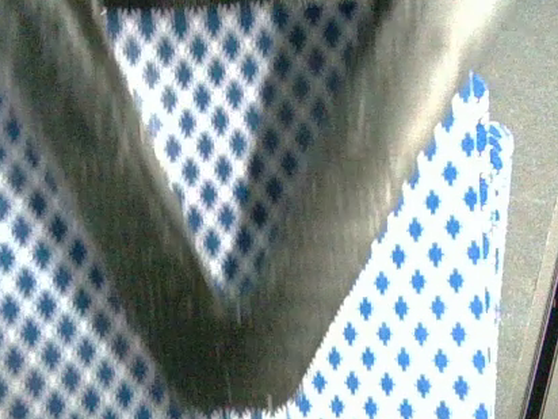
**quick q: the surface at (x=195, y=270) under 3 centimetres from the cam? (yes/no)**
No.

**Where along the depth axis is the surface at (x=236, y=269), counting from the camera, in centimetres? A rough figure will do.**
7 centimetres.

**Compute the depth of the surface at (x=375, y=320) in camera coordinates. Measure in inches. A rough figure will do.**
3 inches.

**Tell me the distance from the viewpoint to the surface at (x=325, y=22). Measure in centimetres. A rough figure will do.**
7 centimetres.

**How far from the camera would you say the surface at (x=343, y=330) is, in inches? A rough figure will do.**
3 inches.

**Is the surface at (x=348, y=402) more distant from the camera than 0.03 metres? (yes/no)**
Yes.

